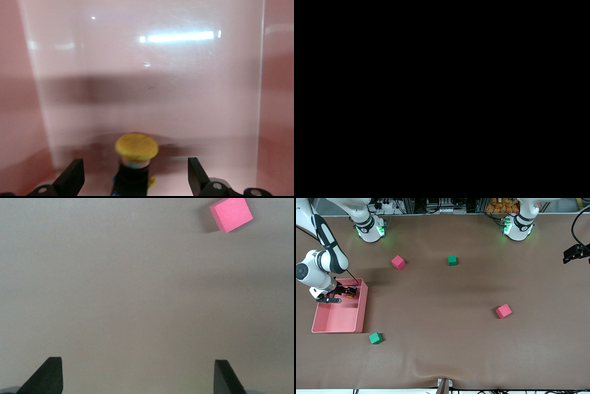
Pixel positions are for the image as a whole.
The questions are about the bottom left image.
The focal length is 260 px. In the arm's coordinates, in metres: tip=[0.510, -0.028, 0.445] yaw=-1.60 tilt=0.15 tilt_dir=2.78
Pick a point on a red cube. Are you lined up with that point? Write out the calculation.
Red cube: at (231, 212)
Going straight down, the gripper lands at: (159, 259)
Error right in the image ≈ 0.146 m
Error up in the image ≈ 0.101 m
Image right, in the arm's axes = (cos(yaw), sin(yaw)) = (cos(-1.60), sin(-1.60)) = (-0.029, -1.000)
Image up, in the arm's axes = (-sin(yaw), cos(yaw)) = (1.000, -0.029)
Move = error right × image right + error up × image up = 0.146 × (-0.029, -1.000) + 0.101 × (1.000, -0.029) = (0.097, -0.149) m
Target = tip + move = (0.510, -0.028) + (0.097, -0.149) = (0.607, -0.177) m
Length of the move = √(0.097² + (-0.149)²) = 0.178 m
Lined up (within 0.02 m)? 0.178 ≥ 0.02, so no
